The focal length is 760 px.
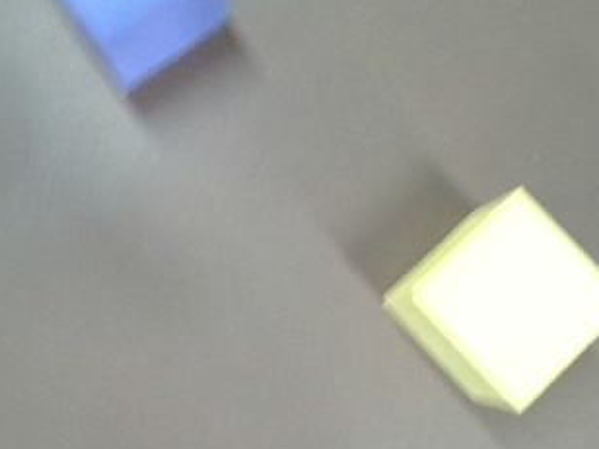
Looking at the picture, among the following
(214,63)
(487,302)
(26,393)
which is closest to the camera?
(487,302)

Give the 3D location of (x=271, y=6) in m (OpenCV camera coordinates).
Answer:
(-0.014, -0.101, 0.369)

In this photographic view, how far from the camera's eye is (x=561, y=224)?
365mm

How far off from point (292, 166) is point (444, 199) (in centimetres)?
7.3

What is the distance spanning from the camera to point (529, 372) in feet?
0.954

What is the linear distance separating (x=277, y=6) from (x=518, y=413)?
0.222m

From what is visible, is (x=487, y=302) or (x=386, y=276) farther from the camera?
(x=386, y=276)

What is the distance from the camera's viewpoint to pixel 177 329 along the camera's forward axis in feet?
1.125

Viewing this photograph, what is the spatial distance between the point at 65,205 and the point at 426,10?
0.193 meters

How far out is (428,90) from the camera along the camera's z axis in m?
0.369

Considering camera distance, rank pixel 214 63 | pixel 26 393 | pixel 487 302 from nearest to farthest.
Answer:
pixel 487 302 → pixel 26 393 → pixel 214 63

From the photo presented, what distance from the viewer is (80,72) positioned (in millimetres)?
357

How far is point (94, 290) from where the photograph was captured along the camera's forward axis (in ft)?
1.122

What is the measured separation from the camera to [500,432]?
349mm

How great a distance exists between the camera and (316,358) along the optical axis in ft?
1.137

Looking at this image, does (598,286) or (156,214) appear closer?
(598,286)

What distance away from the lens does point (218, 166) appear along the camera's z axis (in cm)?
35.6

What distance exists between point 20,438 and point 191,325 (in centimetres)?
9.4

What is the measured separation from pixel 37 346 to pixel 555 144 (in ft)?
0.853

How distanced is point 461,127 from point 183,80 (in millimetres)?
132

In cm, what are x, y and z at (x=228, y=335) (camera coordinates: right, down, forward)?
(-3.3, 5.2, 34.5)

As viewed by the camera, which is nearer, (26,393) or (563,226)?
(26,393)

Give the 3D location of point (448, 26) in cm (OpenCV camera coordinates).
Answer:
(6.9, -9.2, 37.4)
